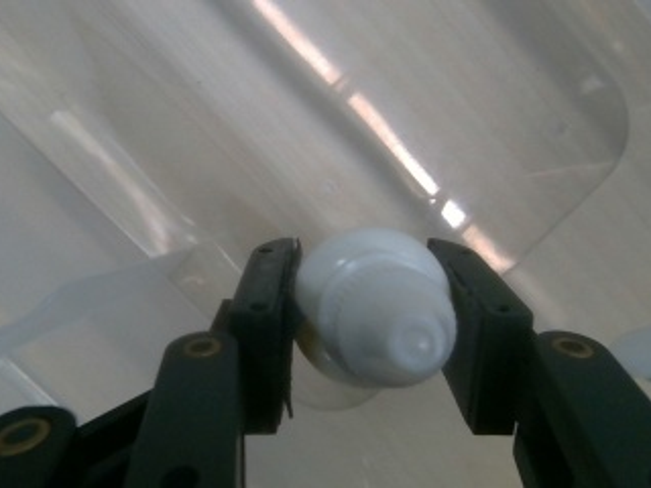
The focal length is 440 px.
<question>Looking at this photo, is point (133, 33) or point (568, 344) farther from where the picture was taken? Reply in plain English.</question>
<answer>Point (133, 33) is further away.</answer>
<question>Find the depth of the white bottle at (377, 314). Reply in plain English.</question>
<answer>7.2 centimeters, roughly.</answer>
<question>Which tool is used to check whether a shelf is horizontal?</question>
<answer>A spirit level</answer>
<question>How far is point (133, 33) from the white bottle at (377, 314)? Reply in plain English.</question>
<answer>Approximately 15.3 centimeters.</answer>
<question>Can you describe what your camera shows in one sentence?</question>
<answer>Two dark gripper fingers hold a small white bottle-like object with a rounded, stepped top, above clear plastic packaging or containers on a pale surface.</answer>
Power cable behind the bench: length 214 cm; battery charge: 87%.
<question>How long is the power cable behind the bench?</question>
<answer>214 cm</answer>
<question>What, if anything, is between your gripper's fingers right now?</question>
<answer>A small white bottle-like object with a rounded top.</answer>
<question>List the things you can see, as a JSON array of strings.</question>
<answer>["black gripper fingers", "small white bottle-like object", "clear plastic container or packaging", "pale surface", "whitish object at the right edge"]</answer>
<question>Can you tell how far point (418, 228) is from the camera? Reply in plain English.</question>
<answer>I'd say 17.7 centimeters.</answer>
